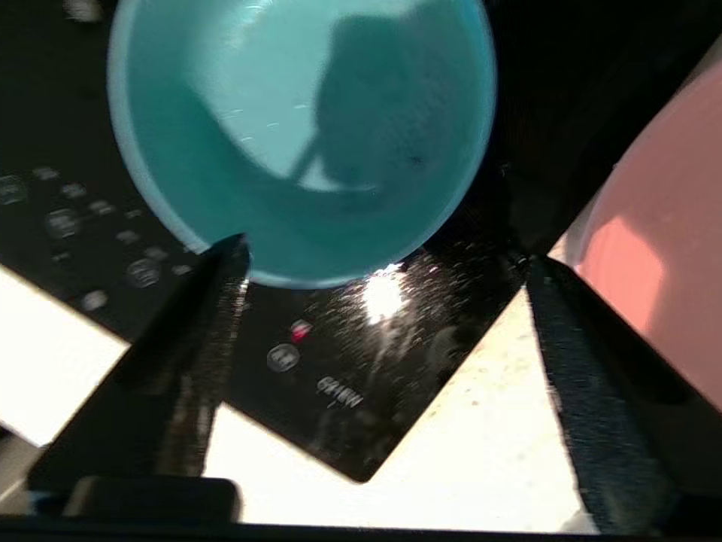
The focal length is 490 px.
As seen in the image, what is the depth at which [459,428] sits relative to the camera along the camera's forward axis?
220 millimetres

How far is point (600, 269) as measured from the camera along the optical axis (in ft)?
0.604

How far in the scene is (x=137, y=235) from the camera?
209 mm

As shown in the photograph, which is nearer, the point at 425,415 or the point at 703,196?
the point at 703,196

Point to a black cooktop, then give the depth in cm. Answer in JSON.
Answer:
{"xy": [340, 377], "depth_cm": 21.7}

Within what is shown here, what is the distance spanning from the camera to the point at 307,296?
208 millimetres

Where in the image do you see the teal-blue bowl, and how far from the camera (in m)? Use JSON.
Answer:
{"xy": [302, 135], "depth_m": 0.186}

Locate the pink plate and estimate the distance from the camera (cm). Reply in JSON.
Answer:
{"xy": [715, 248], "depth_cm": 17.9}

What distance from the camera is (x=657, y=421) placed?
0.245ft

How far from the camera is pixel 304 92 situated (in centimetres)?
18.1

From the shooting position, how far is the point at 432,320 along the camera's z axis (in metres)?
0.204

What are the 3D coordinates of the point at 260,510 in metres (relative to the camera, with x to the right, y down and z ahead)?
(-0.052, 0.123, 0.247)

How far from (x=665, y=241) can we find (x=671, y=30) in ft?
0.229

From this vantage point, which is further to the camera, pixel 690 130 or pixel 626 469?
pixel 690 130

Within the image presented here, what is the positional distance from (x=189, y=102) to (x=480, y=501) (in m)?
0.210

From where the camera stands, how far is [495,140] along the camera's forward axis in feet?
0.599

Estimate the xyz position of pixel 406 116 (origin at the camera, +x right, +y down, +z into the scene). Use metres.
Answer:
(0.016, -0.056, 0.180)

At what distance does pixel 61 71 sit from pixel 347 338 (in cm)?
15.7

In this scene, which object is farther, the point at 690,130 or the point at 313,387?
the point at 313,387

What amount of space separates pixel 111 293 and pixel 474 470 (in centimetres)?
18.4
